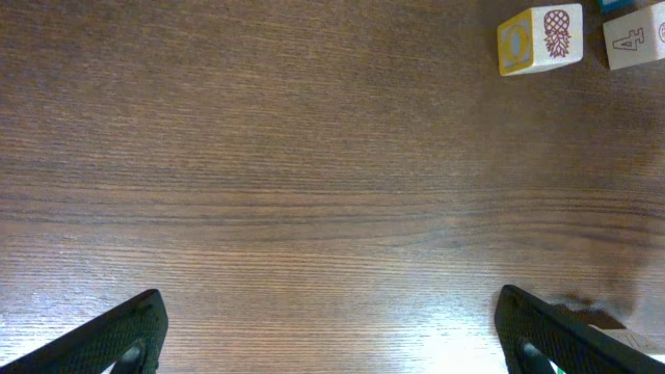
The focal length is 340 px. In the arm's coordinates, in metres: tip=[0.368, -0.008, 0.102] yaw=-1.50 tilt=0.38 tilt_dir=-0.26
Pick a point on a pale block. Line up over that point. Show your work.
Pale block: at (538, 36)
Going straight down, the gripper lands at: (308, 225)
Offset right in the image ~ 0.120 m
Offset up in the image ~ 0.107 m
Image right, in the arm's axes = (cos(yaw), sin(yaw)) = (cos(-1.50), sin(-1.50)) = (0.071, -0.997)
Image up, in the arm's axes = (-sin(yaw), cos(yaw)) = (0.997, 0.071)
Move = offset right * image right + offset up * image up = 0.120 * (0.071, -0.997) + 0.107 * (0.997, 0.071) = (0.115, -0.112) m
Target = tip + move = (0.368, -0.008) + (0.115, -0.112) = (0.483, -0.120) m
Distance to move = sqrt(0.115**2 + (-0.112)**2) = 0.161 m
Already lined up (within 0.02 m)? 0.161 >= 0.02, so no
